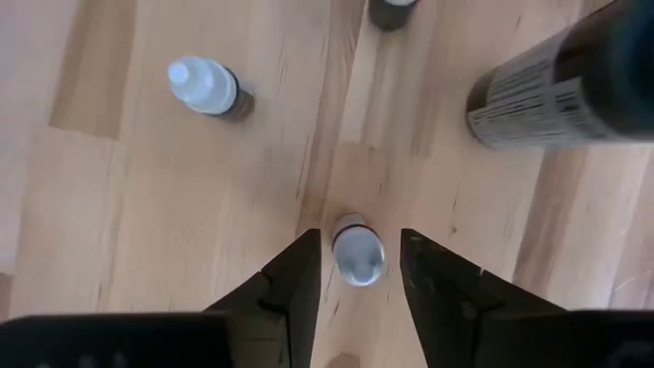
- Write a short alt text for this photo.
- Black gripper jaws on either side of a small light-capped bottle on a wooden surface, with other bottles nearby.
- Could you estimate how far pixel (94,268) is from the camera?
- 14.7 centimetres
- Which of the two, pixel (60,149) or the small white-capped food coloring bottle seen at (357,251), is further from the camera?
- Pixel (60,149)
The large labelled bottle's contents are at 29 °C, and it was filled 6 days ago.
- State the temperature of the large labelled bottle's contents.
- 29 °C
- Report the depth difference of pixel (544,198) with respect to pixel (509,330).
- 9.2 centimetres
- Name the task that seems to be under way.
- Picking up a small bottle
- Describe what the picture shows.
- A wooden surface is seen from above with a few small capped bottles and a larger dark bottle with a printed label, while two black gripper fingers reach in from the bottom edge.
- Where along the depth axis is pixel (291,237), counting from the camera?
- 14.4 centimetres
